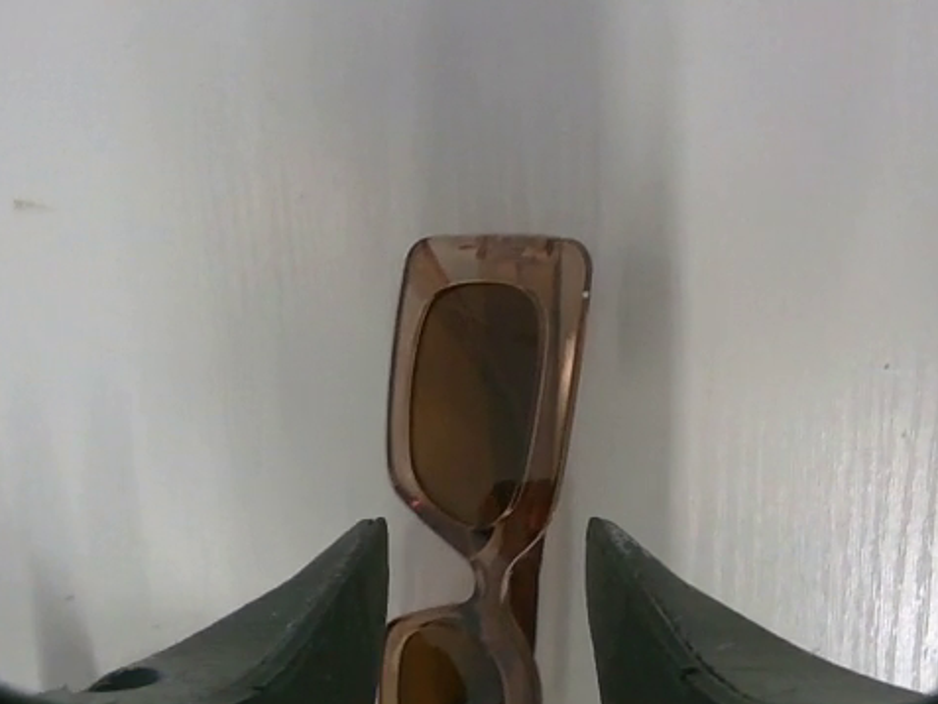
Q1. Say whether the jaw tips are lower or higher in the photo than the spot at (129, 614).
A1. In the photo, the jaw tips appear higher than the spot at (129, 614).

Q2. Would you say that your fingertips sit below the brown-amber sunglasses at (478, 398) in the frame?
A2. Yes.

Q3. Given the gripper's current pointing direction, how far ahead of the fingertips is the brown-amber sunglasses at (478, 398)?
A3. Still 3 cm.

